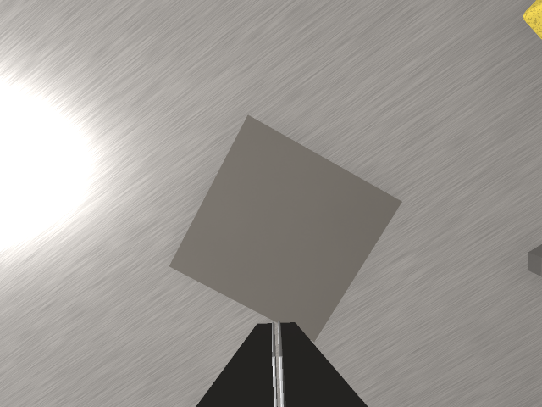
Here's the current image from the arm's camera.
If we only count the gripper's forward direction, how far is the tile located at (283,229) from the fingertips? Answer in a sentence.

Looking down the gripper's axis, the fingertips are behind the tile located at (283,229) by 68 millimeters.

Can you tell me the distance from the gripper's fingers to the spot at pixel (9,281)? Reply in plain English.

Straight-line range from the fingertips to the spot at pixel (9,281): 158 millimeters.

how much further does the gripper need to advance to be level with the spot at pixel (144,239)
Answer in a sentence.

The fingertips would come level with the spot at pixel (144,239) after a forward move of 76 millimeters.

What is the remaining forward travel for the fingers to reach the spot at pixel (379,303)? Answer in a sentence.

Looking down the gripper's axis, the fingertips are behind the spot at pixel (379,303) by 74 millimeters.

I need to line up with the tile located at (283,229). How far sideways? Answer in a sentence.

The left/right gap between the gripper fingers and the tile located at (283,229) measures 4 millimeters right.

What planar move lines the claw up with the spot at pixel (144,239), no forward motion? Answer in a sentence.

The alignment correction needed for the spot at pixel (144,239) in the gripper's frame is 65 millimeters left and 11 millimeters up.

